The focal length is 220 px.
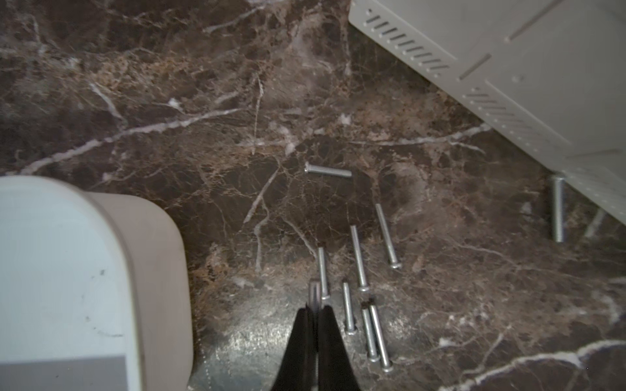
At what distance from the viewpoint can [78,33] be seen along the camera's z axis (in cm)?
16.2

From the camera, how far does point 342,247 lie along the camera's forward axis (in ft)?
0.520

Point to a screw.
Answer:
[314,291]

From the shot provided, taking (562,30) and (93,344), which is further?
(93,344)

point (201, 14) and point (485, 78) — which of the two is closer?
point (485, 78)

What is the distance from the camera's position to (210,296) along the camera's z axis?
162mm

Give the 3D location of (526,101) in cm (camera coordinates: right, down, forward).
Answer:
(11.9, -4.9, 12.1)

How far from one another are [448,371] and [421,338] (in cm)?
3.0

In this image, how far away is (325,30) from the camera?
156mm

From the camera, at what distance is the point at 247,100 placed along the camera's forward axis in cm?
15.9

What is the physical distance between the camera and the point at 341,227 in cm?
15.8

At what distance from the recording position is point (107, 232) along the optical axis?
0.096 meters

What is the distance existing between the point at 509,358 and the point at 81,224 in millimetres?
324

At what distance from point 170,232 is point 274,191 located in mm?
73

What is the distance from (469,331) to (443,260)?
0.051 m

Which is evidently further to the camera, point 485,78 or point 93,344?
point 93,344

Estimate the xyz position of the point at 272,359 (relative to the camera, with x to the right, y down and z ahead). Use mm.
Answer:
(-28, 112, 161)

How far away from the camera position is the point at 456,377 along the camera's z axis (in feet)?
0.516
